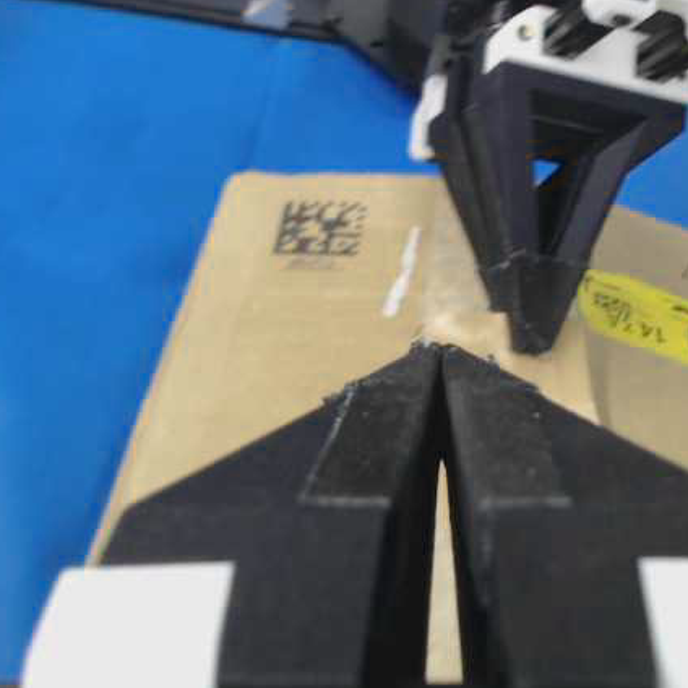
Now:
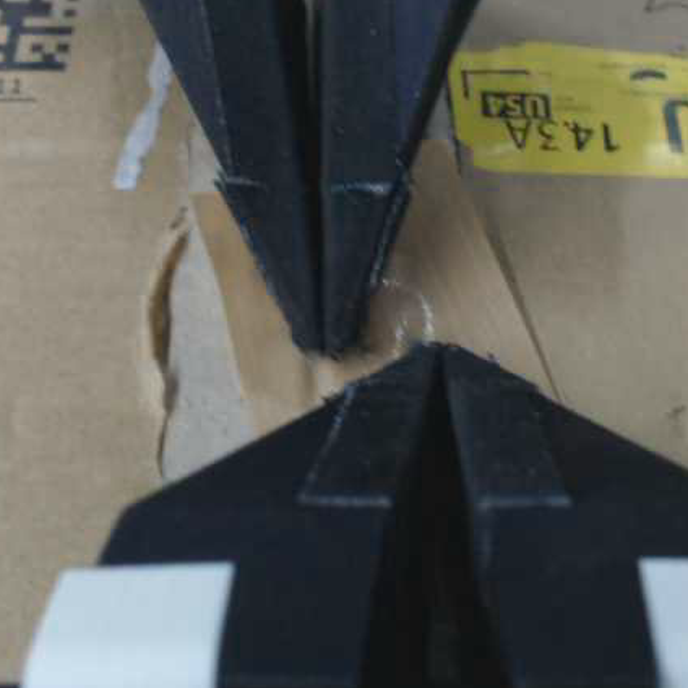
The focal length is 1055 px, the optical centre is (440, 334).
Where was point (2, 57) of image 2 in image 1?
[322, 248]
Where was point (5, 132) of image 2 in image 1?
[322, 281]
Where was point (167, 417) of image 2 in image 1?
hidden
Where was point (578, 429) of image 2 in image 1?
on the gripper
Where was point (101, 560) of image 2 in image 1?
on the gripper
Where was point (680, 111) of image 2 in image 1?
out of view
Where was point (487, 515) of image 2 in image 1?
on the gripper
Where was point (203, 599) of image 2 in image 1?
on the gripper
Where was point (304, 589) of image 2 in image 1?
on the gripper
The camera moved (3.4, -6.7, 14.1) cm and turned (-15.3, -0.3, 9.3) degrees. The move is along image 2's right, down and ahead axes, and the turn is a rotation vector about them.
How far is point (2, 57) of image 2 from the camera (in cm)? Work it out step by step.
Same point in image 1: (322, 248)
Lens distortion: small
Without the rotation = (322, 248) rotated by (15.3, 0.3, -9.3) degrees = (284, -26)
Shift in x = 284 - 2 = 282 px
Pixels from centre = 284 - 440 = -156 px
Depth = (focal length · move right - pixels from centre · move ahead) / shift = (1055 · 3.4 - (-156) · 14.1) / 282 = (3587 - (-2199.6)) / 282 = 5786.6 / 282 = 20.5 cm
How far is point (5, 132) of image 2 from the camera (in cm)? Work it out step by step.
Same point in image 1: (322, 281)
Lens distortion: small
Without the rotation = (322, 281) rotated by (15.3, 0.3, -9.3) degrees = (291, 10)
Shift in x = 291 - 5 = 286 px
Pixels from centre = 291 - 440 = -149 px
Depth = (focal length · move right - pixels from centre · move ahead) / shift = (1055 · 3.4 - (-149) · 14.1) / 286 = (3587 - (-2100.9)) / 286 = 5687.9 / 286 = 19.9 cm
